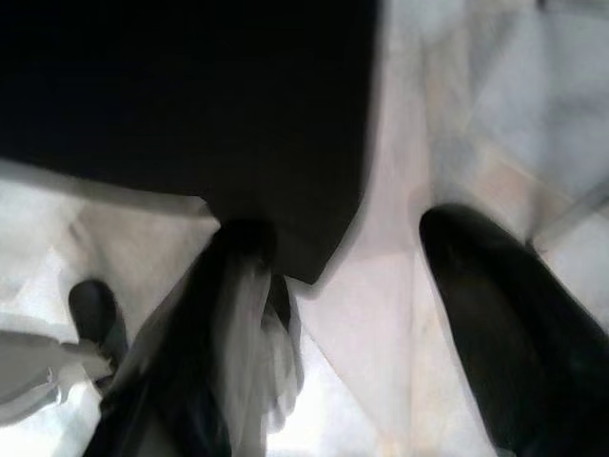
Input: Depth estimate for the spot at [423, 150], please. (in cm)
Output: ~63.2 cm
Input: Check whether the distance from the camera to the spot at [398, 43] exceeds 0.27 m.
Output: Yes
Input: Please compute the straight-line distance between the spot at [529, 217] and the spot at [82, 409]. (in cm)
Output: ~82.0 cm
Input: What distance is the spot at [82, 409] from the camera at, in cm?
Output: ~62.9 cm
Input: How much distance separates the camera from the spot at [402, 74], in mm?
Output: ~624 mm
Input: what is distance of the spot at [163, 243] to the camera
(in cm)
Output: ~62.3 cm
